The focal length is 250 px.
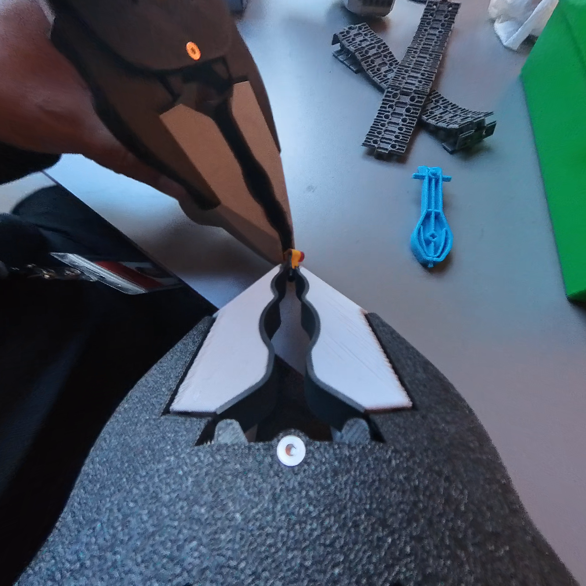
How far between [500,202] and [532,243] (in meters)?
0.04

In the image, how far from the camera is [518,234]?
181 mm

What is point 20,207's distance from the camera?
0.26 meters

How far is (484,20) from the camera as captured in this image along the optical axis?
30.4 cm

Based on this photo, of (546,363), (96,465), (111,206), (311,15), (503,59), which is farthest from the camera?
(311,15)

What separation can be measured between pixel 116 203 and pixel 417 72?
308 mm

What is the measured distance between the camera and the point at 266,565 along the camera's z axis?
1.49 inches

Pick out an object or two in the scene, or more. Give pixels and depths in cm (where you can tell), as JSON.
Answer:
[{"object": "black pin", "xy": [289, 271]}, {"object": "dark sleeve", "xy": [22, 161], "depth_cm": 14.8}, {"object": "white-washered screw", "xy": [291, 451], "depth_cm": 5.3}]

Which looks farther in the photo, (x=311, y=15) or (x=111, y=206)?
(x=311, y=15)

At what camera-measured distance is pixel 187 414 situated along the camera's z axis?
0.06 metres

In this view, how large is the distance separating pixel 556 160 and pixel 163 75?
0.866 ft

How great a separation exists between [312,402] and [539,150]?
0.931 ft

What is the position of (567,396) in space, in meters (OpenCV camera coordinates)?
(0.154, 0.058, 0.138)

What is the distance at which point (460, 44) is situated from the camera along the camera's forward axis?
28.5cm

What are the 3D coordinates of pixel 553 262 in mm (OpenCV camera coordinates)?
(181, -22, 171)

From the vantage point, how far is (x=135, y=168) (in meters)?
0.13

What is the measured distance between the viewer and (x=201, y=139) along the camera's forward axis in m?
0.11

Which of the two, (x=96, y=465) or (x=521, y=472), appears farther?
(x=521, y=472)
